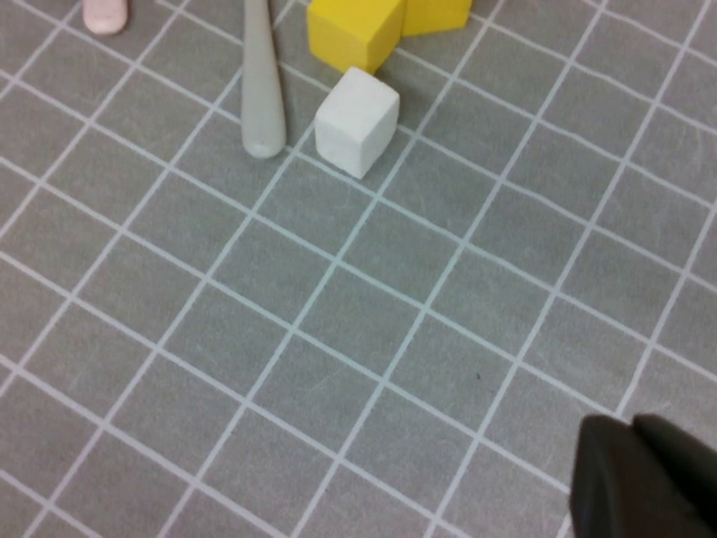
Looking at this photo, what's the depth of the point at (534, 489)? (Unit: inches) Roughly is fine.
Somewhere near 12 inches.
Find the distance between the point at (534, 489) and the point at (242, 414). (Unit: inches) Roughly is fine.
That's roughly 5 inches.
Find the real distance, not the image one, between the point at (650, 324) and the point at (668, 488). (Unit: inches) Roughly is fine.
Close to 10 inches.
